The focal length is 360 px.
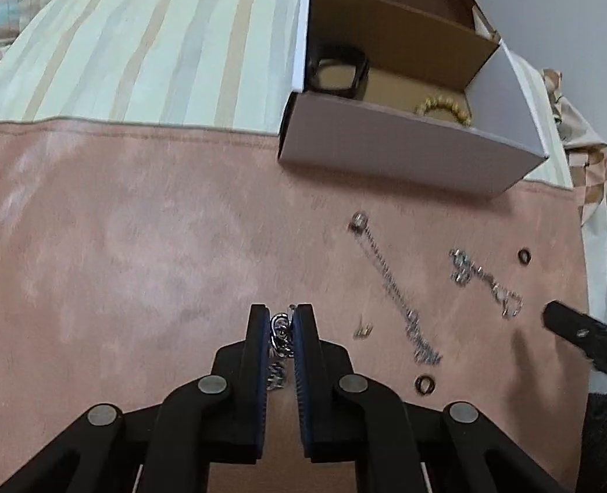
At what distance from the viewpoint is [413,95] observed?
0.282 meters

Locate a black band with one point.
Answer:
(337, 74)

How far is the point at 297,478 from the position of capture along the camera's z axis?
175 millimetres

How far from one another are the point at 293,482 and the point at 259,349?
0.132 m

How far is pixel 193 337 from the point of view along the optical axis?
0.189 meters

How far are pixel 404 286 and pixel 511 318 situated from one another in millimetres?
99

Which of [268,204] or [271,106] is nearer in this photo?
[268,204]

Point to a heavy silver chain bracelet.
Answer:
(279,334)

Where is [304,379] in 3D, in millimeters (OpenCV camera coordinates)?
(1, 34, 87)

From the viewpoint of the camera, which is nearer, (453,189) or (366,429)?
(366,429)

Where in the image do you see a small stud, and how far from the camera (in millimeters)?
[363, 328], 211 millimeters

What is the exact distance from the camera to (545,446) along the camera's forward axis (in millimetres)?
209

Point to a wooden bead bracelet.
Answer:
(446, 106)

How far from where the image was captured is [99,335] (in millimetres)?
176

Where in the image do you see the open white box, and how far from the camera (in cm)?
(404,153), 21.5 cm

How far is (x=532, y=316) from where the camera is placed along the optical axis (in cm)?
24.1

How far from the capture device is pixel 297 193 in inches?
9.06

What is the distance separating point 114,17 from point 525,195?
1.369ft

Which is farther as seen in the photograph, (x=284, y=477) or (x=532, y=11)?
(x=532, y=11)

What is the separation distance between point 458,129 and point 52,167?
0.869 feet

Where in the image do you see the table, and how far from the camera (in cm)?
(102, 246), 19.2 cm

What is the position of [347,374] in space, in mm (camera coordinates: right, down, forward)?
(12, 34, 90)

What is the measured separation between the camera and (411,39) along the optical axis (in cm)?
25.0
